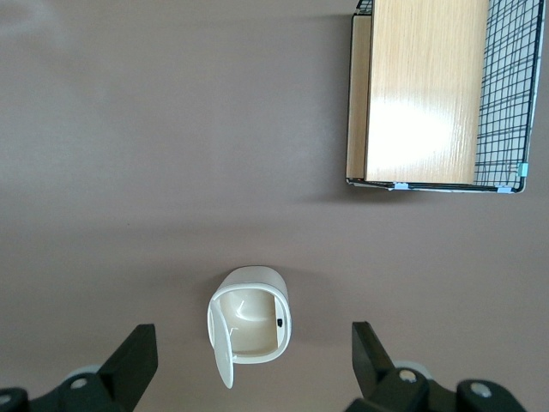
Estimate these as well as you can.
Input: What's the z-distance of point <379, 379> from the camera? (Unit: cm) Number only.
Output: 10.2
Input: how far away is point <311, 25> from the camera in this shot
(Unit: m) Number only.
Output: 0.612
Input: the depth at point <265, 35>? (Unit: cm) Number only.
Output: 61.5
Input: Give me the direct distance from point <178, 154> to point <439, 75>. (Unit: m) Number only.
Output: 0.464
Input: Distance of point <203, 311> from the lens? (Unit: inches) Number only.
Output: 26.2
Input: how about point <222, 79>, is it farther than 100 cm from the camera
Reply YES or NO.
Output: NO
